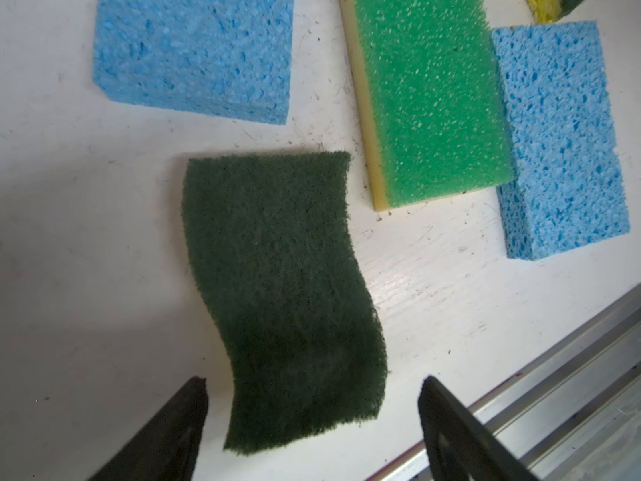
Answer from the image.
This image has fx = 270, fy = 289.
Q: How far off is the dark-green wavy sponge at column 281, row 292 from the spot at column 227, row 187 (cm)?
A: 4.4 cm.
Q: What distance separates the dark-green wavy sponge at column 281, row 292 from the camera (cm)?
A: 10.8 cm.
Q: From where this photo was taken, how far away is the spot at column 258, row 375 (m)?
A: 0.106 m.
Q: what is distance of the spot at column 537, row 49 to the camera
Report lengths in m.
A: 0.152 m.
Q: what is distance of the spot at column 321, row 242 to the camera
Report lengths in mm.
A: 113 mm.
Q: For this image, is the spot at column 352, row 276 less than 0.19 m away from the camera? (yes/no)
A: Yes.
